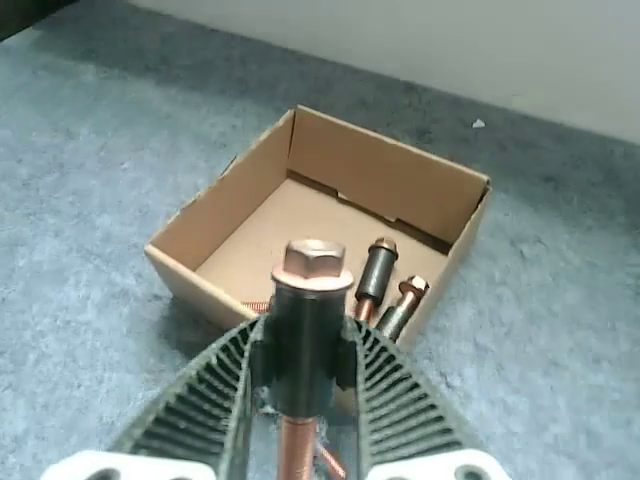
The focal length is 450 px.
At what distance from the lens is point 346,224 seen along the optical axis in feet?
1.070

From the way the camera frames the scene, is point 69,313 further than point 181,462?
Yes

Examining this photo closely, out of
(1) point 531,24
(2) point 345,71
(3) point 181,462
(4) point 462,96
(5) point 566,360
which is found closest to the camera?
(3) point 181,462

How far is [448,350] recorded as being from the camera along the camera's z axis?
0.265 meters

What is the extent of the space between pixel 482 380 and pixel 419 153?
142 millimetres

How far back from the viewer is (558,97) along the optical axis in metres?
0.370

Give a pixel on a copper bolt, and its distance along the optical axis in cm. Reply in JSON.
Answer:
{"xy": [306, 299], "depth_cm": 10.7}

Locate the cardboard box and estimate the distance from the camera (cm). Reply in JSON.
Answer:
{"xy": [391, 152], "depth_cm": 29.9}

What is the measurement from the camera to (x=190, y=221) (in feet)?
0.936

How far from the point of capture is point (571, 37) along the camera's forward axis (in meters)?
0.334

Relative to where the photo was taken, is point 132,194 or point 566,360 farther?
point 132,194

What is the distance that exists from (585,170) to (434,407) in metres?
0.323

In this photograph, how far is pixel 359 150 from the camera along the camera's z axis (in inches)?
12.30

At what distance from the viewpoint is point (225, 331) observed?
28.0cm

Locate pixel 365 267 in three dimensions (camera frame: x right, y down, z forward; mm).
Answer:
(22, 17, 287)

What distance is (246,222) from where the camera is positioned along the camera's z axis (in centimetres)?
33.4

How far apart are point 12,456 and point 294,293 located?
23.7 cm

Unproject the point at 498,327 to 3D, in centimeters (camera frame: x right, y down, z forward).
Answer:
(10.0, 5.2, 27.2)

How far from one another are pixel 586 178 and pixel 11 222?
44.4 centimetres
